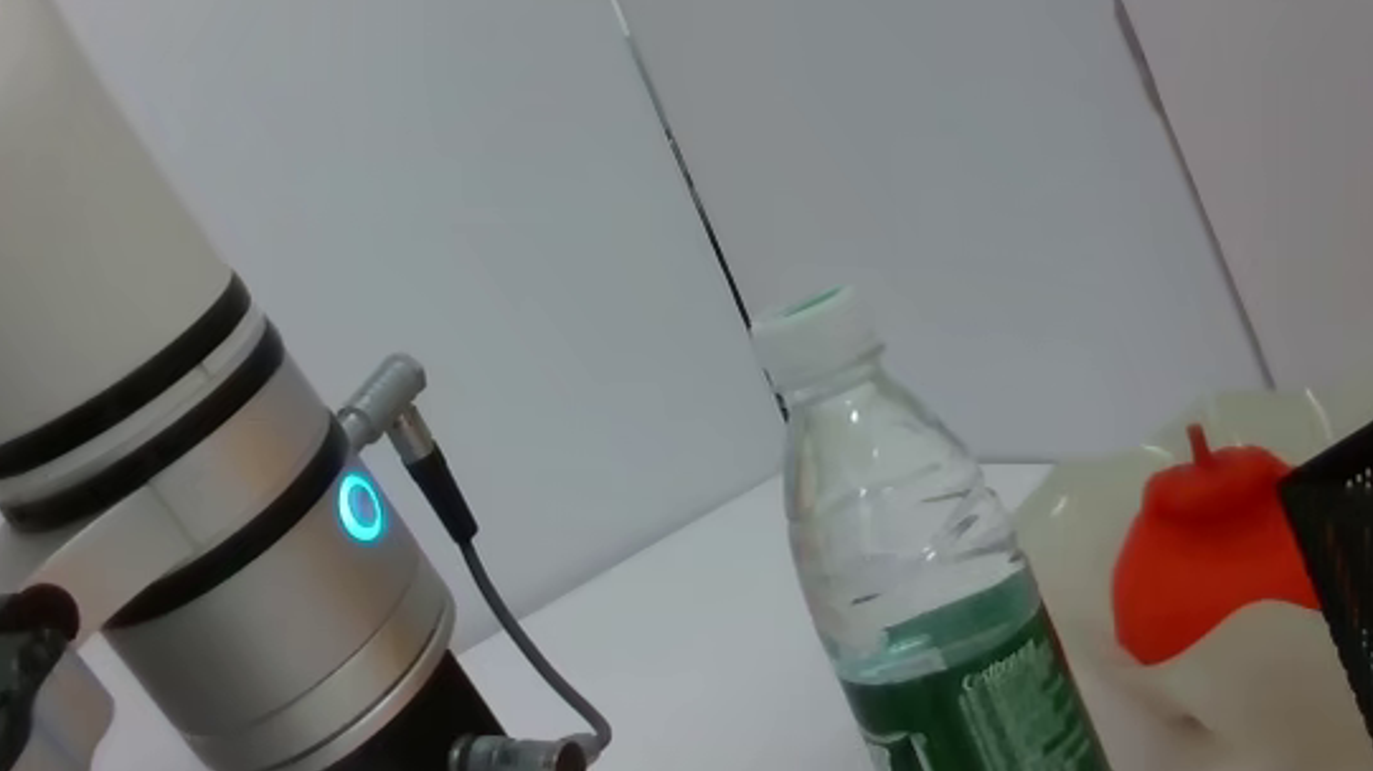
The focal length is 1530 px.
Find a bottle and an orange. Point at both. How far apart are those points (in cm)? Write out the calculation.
Bottle: at (917, 597), depth ≈ 39.6 cm
Orange: at (1191, 551), depth ≈ 48.3 cm
Offset across the image ≈ 10.2 cm
Depth offset = 48.3 − 39.6 = 8.7 cm
Straight-line distance = √(offset across the image² + depth offset²) = √(10.2² + 8.7²) = 13.4 cm
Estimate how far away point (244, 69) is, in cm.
90.3
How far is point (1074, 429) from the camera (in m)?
0.78
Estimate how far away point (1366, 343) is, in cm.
60.5
